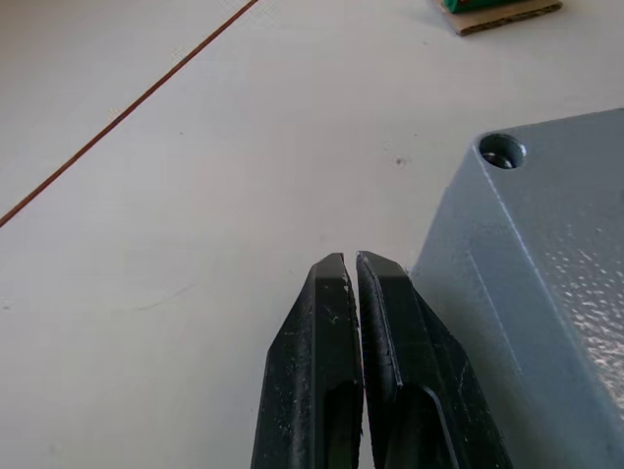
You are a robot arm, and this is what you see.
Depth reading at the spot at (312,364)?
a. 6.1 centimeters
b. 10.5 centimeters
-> a
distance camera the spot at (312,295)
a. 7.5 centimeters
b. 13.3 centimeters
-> a
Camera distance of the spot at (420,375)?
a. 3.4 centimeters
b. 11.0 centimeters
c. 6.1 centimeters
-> c
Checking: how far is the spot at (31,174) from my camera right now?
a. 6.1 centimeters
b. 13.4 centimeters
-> b
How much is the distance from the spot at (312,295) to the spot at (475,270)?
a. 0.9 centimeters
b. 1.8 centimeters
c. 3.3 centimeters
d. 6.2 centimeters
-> c
